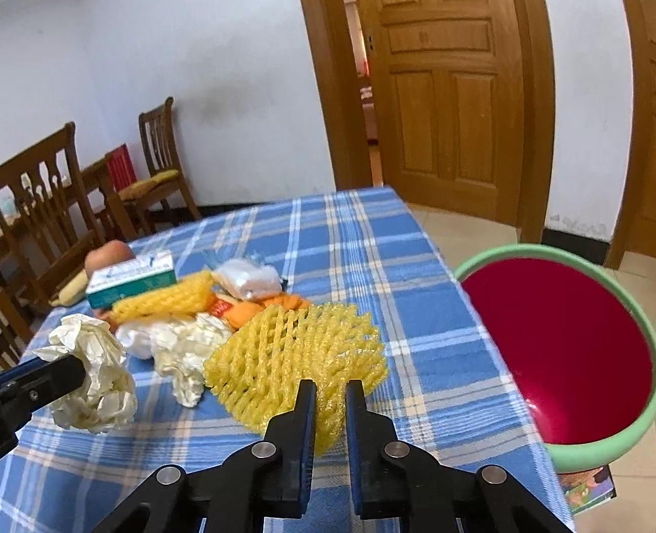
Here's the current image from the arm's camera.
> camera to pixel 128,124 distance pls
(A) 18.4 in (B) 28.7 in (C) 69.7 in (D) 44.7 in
(C) 69.7 in
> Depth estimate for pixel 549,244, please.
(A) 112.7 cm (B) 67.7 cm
(A) 112.7 cm
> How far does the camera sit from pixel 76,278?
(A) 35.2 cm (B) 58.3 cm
(A) 35.2 cm
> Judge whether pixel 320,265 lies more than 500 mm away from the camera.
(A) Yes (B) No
(B) No
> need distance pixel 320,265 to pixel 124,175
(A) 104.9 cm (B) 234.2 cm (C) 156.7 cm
(B) 234.2 cm
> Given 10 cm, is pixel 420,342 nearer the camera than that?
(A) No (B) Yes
(A) No
